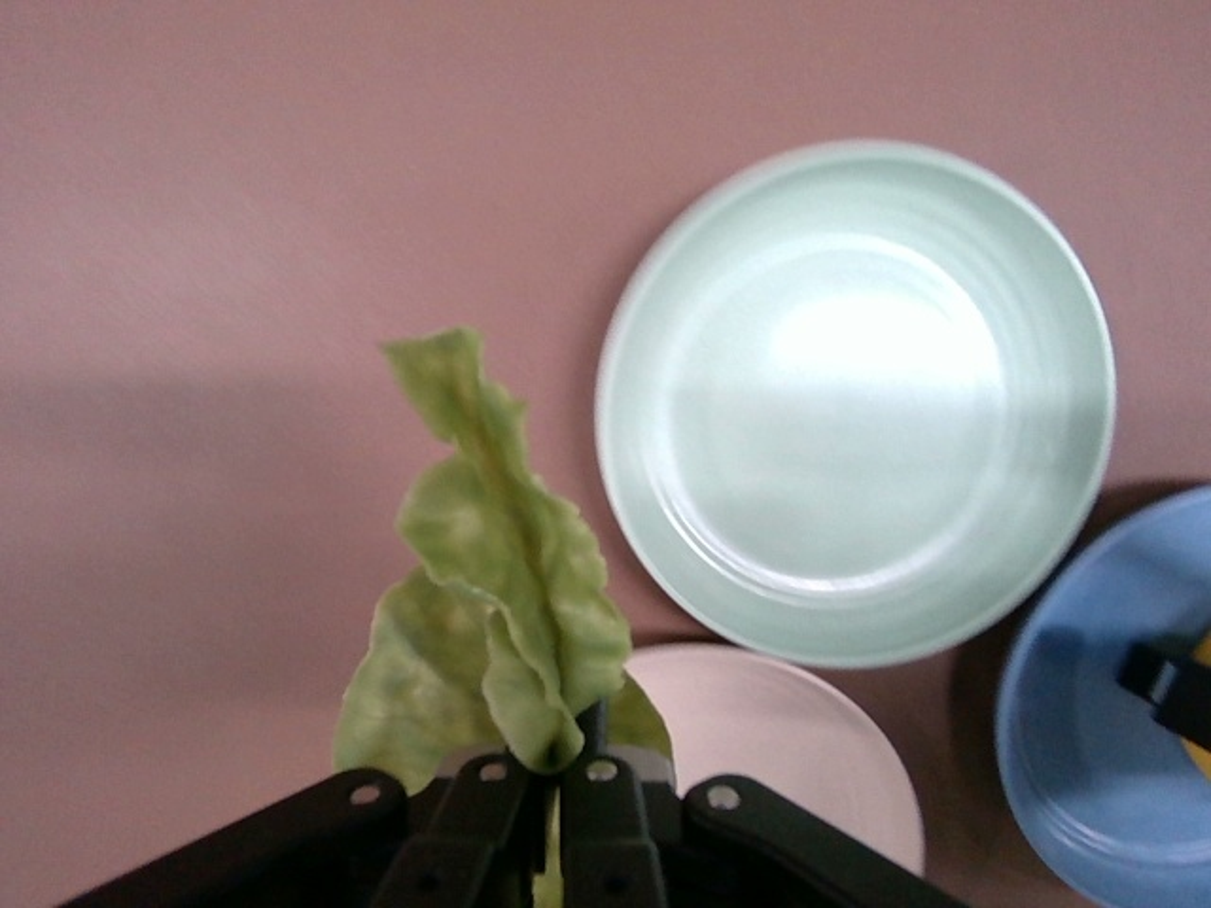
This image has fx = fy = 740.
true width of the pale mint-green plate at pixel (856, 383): 20 centimeters
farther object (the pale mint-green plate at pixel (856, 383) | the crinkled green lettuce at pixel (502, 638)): the pale mint-green plate
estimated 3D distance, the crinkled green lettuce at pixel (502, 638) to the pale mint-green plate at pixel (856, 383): 22 centimeters
